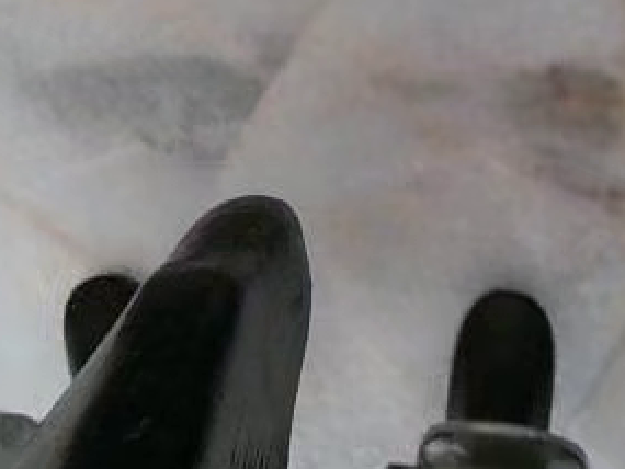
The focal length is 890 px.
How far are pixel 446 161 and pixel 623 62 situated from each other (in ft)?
0.481

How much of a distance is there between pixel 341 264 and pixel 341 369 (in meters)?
0.073

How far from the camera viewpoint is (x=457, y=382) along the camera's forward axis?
1.996 feet

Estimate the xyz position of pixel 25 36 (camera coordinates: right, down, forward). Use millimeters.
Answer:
(-217, -152, 692)

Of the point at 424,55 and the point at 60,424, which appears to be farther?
the point at 424,55

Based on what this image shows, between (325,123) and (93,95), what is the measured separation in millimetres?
177

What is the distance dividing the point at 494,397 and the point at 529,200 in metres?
0.139

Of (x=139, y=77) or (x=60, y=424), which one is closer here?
(x=60, y=424)

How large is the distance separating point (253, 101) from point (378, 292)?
16.6cm

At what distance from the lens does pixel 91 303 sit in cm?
64.4

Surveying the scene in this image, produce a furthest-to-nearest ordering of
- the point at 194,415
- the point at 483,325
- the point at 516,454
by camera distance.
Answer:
the point at 483,325, the point at 516,454, the point at 194,415

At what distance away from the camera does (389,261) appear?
63.8 cm

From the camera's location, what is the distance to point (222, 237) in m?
0.086

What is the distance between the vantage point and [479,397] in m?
0.585

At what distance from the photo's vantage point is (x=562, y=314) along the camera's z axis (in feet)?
2.027

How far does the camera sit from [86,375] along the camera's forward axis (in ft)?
0.233

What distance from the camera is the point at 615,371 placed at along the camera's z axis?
0.611m

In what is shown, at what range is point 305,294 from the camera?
107 millimetres

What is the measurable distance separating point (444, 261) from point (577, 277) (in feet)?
0.310

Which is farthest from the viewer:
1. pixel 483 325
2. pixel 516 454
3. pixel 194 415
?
pixel 483 325

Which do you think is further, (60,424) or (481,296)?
(481,296)

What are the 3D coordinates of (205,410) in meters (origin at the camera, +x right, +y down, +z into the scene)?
(-0.007, 0.012, 0.065)

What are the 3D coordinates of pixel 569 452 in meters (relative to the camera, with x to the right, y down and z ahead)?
(0.119, 0.101, 0.415)
